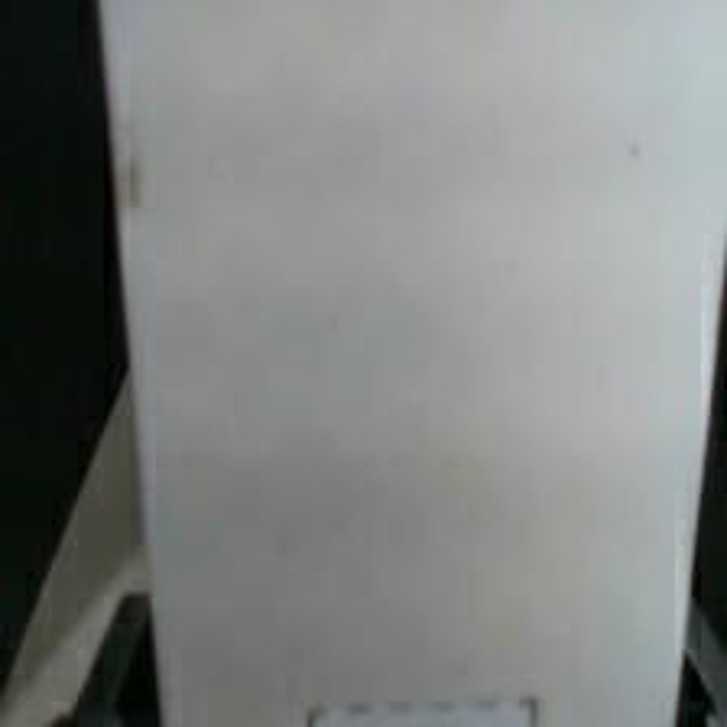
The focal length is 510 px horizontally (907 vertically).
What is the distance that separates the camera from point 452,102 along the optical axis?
0.158 feet

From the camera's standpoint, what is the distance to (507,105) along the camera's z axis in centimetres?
4.8

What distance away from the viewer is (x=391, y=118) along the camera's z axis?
0.160 ft

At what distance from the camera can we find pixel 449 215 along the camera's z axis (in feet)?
0.165

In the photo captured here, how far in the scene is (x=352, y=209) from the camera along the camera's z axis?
50 mm

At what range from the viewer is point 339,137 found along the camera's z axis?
0.049m
